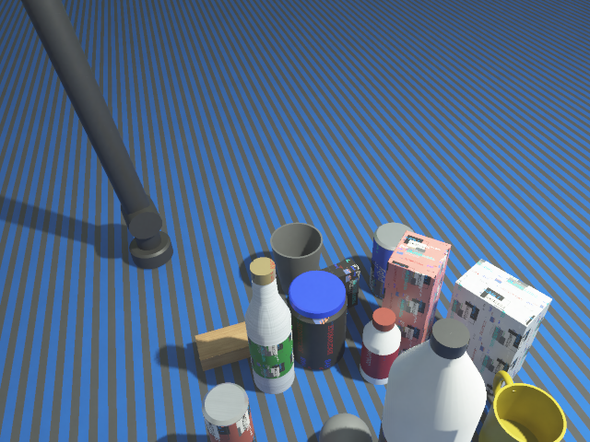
the depth at the point at <289, 172> in meters?
=> 1.132
Work out how far the bottle at pixel <269, 331> is from the camera's viewpoint. (in meters)
=> 0.622
how far is it the cup at pixel <295, 246> to the mug at pixel <522, 414>
(in meters)
=> 0.418
distance the point at <171, 164> and the bottle at pixel <269, 331>
(in meters)
=> 0.666
How far does the camera sit from the cup at pixel <295, 246> in meters?
=> 0.858
The point at <171, 164> or the mug at pixel <522, 414>, which one's closer?
=> mug at pixel <522, 414>
i need the depth for the point at <256, 300>
(in meters)
=> 0.608
